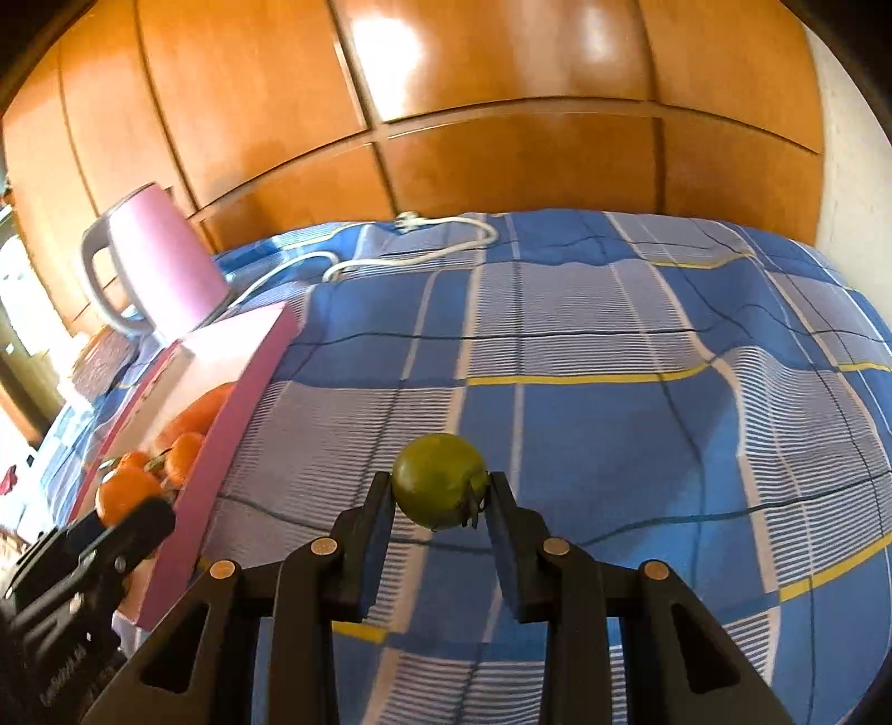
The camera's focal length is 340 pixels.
the green fruit, width
(Unit: centimetres) Round it. Use a full sentence.
Answer: Measured across, the green fruit comes to 3 centimetres.
Length of the straight line joining the blue checked cloth seen at column 683, row 388 and the green fruit seen at column 441, row 477? (Unit: centimetres) Round it. Use a full sentence.
Answer: Between the blue checked cloth seen at column 683, row 388 and the green fruit seen at column 441, row 477, the distance is 17 centimetres.
Which one is deeper in the image, the blue checked cloth or the green fruit? Use a full sentence.
Answer: Comparing how far the green fruit and the blue checked cloth are from the camera, the farther is the blue checked cloth.
